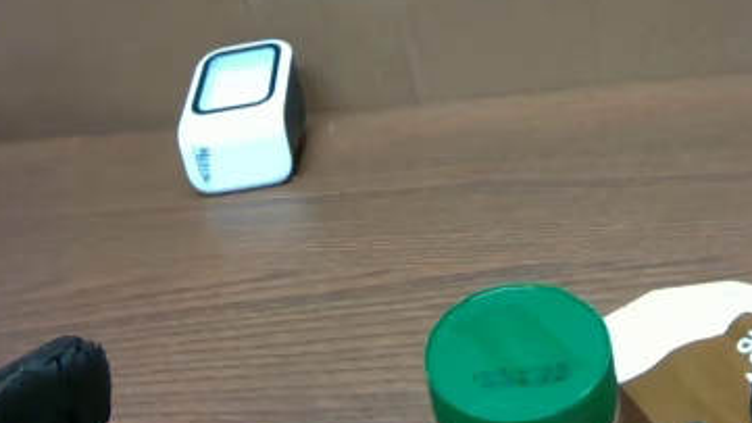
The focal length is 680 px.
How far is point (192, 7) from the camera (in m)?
0.662
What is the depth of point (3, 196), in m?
0.642
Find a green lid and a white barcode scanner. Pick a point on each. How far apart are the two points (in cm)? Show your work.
Green lid: at (519, 371), depth ≈ 22.3 cm
White barcode scanner: at (242, 117), depth ≈ 54.1 cm
Difference across the image ≈ 20.2 cm
Depth difference = 54.1 − 22.3 = 31.8 cm
Total distance = √(difference across the image² + depth difference²) = √(20.2² + 31.8²) = 37.7 cm
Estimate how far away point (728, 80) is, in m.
0.578
